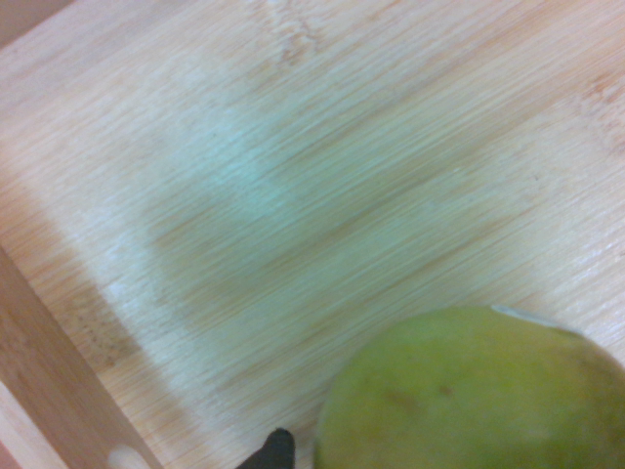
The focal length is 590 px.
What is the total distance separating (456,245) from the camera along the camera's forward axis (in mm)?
124

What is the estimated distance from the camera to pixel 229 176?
11.9 centimetres

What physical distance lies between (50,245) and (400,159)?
0.07m

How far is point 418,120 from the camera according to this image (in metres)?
0.12

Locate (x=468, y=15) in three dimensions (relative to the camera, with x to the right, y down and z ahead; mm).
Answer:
(31, -44, 118)

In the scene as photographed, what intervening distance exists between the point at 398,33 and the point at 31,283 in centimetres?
8.8

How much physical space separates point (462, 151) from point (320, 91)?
1.24 inches

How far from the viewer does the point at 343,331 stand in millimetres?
125

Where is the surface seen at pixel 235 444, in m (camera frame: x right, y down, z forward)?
(-0.016, 0.044, 0.126)

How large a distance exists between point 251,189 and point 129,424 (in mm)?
55

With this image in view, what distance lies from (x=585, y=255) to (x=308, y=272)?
5.9 cm

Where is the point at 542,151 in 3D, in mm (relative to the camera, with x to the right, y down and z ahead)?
(48, -17, 123)

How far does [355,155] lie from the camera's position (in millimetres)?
120

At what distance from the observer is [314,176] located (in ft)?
0.39

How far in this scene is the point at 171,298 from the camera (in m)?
0.12

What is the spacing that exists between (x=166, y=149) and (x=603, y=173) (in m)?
0.09

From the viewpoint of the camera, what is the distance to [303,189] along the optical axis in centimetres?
12.0

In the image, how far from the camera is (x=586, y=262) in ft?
0.42
